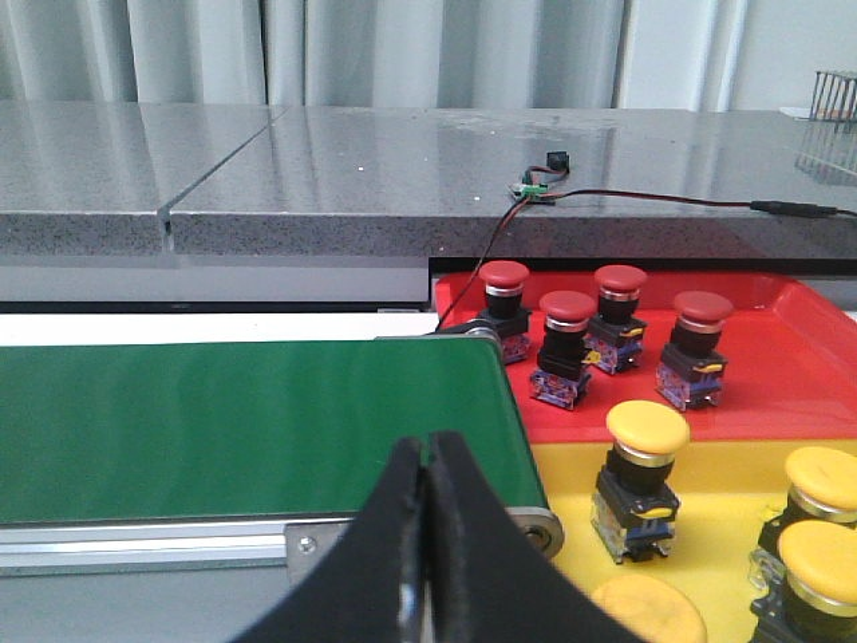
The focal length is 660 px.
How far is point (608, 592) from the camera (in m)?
0.230
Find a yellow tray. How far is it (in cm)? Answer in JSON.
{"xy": [730, 485], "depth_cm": 38.2}
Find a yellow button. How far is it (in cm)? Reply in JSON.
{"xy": [650, 427], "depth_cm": 31.1}
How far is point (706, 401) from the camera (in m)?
0.458
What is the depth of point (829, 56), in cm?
114.1
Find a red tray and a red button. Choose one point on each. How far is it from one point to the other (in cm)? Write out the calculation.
Red tray: at (786, 344), depth ~ 54.5 cm
Red button: at (498, 273), depth ~ 48.7 cm
Offset in the image plane ~ 24.8 cm
Depth offset = 54.5 - 48.7 = 5.8 cm
Total distance = sqrt(offset in the image plane**2 + depth offset**2) = sqrt(24.8**2 + 5.8**2) = 25.5 cm
